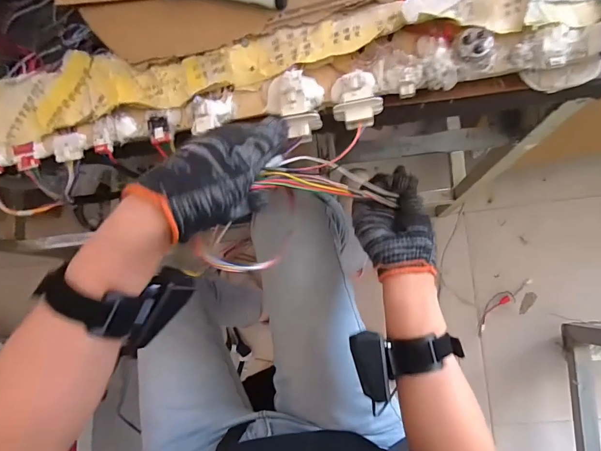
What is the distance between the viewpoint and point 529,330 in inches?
38.33

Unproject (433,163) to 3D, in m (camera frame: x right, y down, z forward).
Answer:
(0.358, -0.159, 0.994)

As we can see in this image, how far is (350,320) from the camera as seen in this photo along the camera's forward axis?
0.49m

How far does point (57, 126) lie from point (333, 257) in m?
0.33

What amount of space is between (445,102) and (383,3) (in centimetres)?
10.3

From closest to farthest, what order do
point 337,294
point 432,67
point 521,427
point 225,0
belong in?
point 432,67
point 225,0
point 337,294
point 521,427

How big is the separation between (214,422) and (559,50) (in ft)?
1.85

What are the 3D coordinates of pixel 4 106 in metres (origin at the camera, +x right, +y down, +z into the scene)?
(-0.303, -0.119, 0.420)

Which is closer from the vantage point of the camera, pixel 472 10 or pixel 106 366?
pixel 106 366

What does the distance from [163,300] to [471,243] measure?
37.76 inches

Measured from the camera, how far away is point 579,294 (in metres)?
0.98

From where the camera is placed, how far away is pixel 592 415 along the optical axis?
776 millimetres

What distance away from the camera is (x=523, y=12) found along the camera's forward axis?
1.069 ft

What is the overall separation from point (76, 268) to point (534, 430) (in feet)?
3.84

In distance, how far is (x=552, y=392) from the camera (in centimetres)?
92.0

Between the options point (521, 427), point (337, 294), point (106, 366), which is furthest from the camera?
point (521, 427)

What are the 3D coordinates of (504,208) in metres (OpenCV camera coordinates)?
(0.592, -0.046, 1.050)

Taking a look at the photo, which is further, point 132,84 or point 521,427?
point 521,427

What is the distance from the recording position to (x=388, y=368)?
354 millimetres

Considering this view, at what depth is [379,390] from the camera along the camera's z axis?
1.165ft

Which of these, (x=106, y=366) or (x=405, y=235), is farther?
(x=405, y=235)

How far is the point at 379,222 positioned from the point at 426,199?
0.51 meters

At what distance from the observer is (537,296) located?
98.9 centimetres
